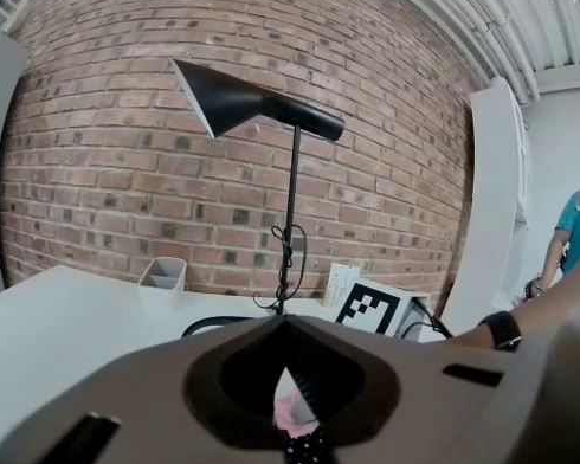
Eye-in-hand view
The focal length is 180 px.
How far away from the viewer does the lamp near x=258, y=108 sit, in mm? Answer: Around 248 mm.
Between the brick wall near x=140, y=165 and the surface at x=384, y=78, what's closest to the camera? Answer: I'd say the brick wall near x=140, y=165.
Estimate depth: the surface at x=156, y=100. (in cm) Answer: It's about 34.4 cm away.
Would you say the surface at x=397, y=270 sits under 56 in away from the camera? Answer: yes
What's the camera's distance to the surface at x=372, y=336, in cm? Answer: Its depth is about 7.4 cm.
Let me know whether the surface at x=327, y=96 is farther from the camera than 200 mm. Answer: yes
